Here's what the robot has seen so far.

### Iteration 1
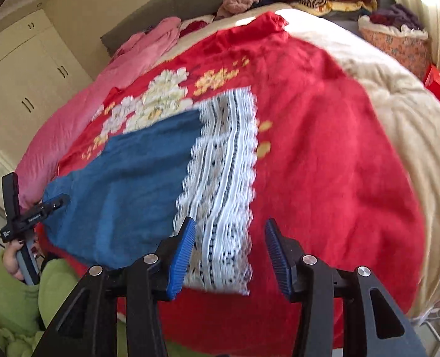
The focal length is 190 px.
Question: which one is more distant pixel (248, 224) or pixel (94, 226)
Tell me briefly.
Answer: Pixel (94, 226), it's more distant.

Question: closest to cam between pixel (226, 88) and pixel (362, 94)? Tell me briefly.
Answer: Pixel (362, 94).

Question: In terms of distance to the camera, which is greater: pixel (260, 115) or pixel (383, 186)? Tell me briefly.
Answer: Pixel (260, 115) is the farther one.

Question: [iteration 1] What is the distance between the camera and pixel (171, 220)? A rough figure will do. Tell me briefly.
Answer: 17 centimetres.


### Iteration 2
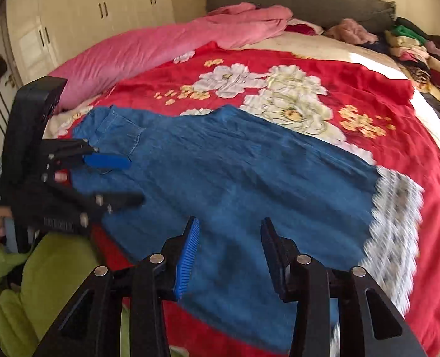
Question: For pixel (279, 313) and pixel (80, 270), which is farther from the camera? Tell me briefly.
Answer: Pixel (80, 270) is farther.

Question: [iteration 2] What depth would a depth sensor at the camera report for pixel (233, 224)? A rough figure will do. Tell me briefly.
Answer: About 17 centimetres.


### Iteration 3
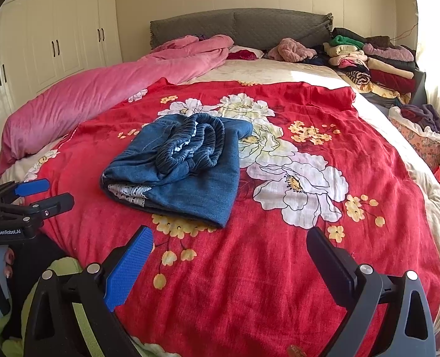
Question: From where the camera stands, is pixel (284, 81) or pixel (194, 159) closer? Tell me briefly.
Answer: Pixel (194, 159) is closest.

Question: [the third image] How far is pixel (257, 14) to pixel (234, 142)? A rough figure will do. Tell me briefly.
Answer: Around 211 centimetres, point to point.

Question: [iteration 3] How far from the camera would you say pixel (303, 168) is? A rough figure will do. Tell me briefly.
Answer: It's about 26 centimetres away.

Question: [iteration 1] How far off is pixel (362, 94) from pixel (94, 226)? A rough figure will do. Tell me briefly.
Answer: Roughly 38 centimetres.

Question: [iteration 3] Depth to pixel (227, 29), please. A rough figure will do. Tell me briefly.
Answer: Estimated at 162 centimetres.

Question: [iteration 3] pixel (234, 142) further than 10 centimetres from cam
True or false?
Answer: True.

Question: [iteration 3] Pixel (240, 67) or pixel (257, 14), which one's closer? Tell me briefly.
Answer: Going with pixel (240, 67).

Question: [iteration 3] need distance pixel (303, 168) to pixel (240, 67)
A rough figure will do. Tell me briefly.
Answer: Roughly 113 centimetres in a straight line.

